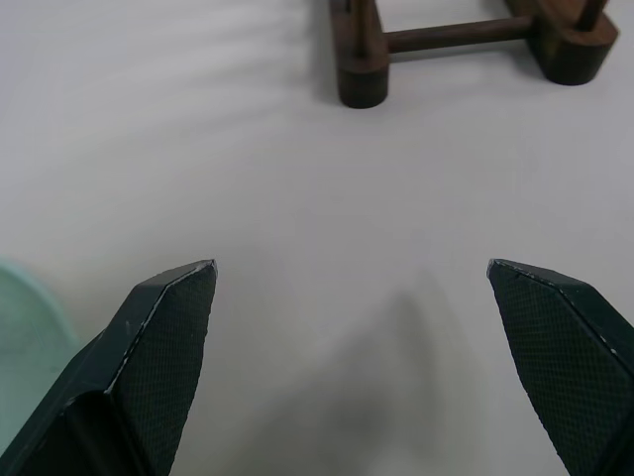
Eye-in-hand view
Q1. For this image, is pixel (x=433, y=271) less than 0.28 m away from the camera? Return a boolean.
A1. true

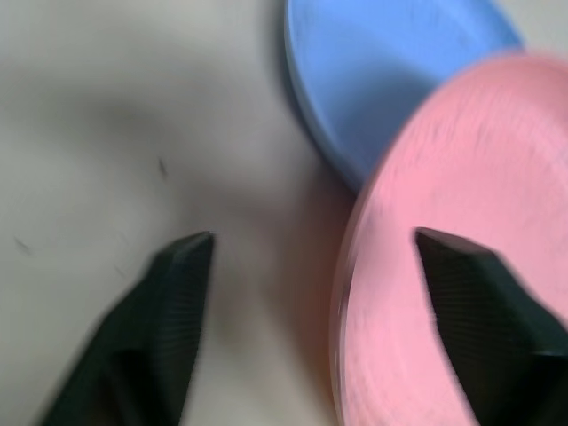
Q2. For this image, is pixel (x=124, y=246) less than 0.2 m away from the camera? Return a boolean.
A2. true

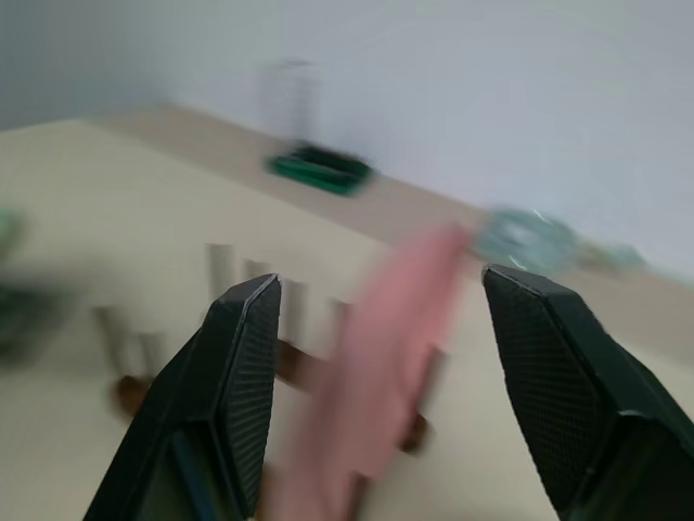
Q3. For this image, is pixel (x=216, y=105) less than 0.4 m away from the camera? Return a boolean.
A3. false

